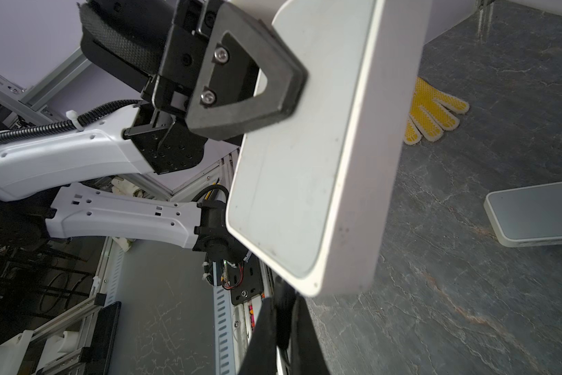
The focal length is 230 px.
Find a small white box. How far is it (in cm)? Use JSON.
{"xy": [551, 214], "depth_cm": 29.3}
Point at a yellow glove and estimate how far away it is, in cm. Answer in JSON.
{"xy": [429, 118], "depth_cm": 45.8}
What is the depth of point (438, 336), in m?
0.302
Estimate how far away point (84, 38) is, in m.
0.173
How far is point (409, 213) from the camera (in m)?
0.394
